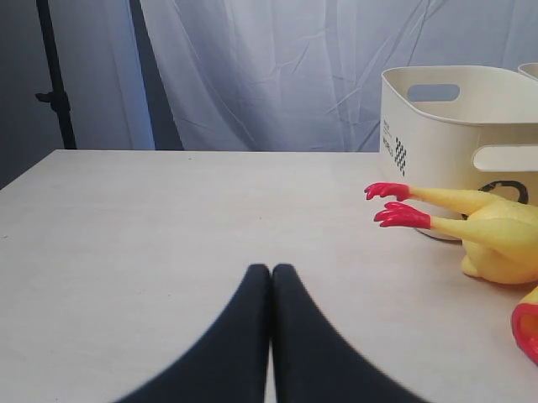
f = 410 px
[request] With the least rotation, the arm should get the red feet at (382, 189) off the edge of the image. Should the camera yaw left or right?
[reply] Left.
[request] From the wrist camera's view, which side of the red feet faces away from the gripper: right or left?
[reply] Right.
